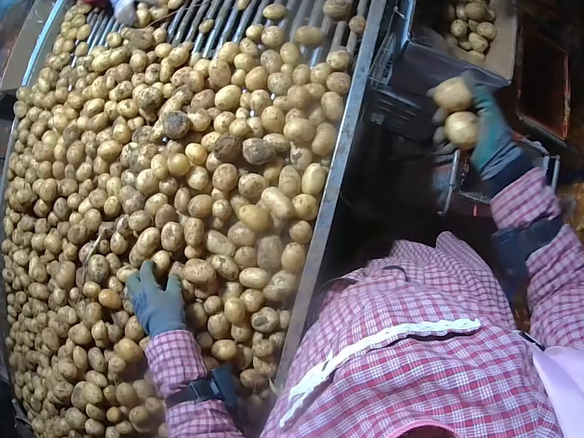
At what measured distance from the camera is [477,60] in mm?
683

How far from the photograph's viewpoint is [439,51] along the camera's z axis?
0.590 meters

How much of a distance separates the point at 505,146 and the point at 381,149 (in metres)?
1.126

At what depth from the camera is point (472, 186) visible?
2.139ft

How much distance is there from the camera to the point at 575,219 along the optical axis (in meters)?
0.804

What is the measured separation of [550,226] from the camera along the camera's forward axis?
31.0cm

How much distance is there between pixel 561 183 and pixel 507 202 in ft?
4.313

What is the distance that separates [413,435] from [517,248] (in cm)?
29.4

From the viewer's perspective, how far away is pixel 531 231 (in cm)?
31.8

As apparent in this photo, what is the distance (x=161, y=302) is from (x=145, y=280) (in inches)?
2.29

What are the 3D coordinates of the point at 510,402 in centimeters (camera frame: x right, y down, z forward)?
(13.0, 10.4, 12.8)

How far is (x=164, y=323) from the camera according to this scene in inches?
18.32

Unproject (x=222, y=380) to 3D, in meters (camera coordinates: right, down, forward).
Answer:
(-0.115, 0.258, 0.453)

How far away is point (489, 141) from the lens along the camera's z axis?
1.180ft

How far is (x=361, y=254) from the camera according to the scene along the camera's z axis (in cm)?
161.0

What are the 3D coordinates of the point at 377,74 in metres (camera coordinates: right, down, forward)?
(0.256, -0.453, 0.874)

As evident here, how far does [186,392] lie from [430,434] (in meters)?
0.371
